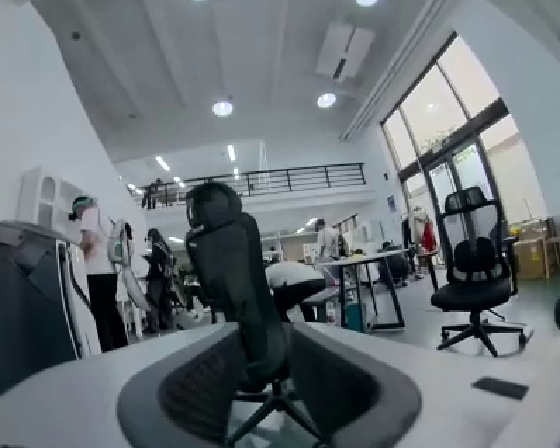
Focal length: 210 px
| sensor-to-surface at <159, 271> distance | 2.88 m |
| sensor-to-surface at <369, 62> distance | 4.53 m |
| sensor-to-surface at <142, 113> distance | 5.16 m |
